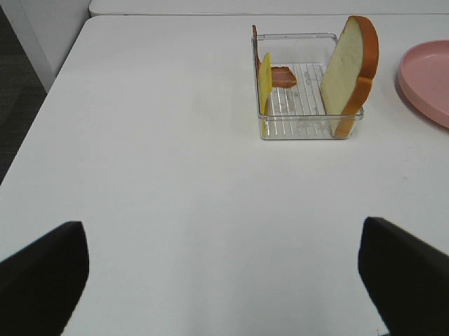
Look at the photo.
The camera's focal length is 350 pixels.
<question>Please report the left/right offset of the bread @ (346, 83) from the gripper. Round it.</question>
<answer>To be in line with the bread @ (346, 83), the fingertips should slide 16 cm to the right.</answer>
<question>How far must I push the gripper forward so the fingertips line up with the bread @ (346, 83)? Round it.</question>
<answer>Ignoring sideways offset, the bread @ (346, 83) is ahead of the fingertips along the tool axis by 33 cm.</answer>
